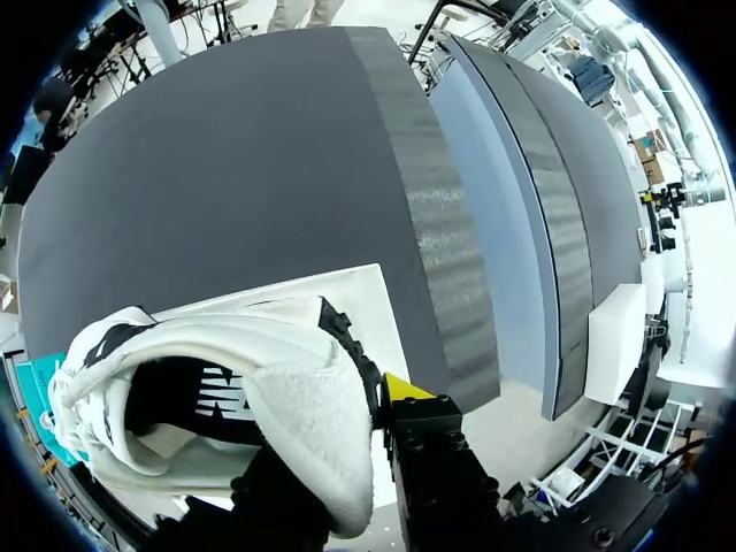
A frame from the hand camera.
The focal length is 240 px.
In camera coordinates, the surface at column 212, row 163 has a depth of 31.6 cm.
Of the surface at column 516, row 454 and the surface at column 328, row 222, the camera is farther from the surface at column 516, row 454.
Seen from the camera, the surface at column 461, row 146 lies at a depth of 64.1 cm.
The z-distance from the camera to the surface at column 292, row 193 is 34.4 cm.
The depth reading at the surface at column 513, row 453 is 137.8 cm.
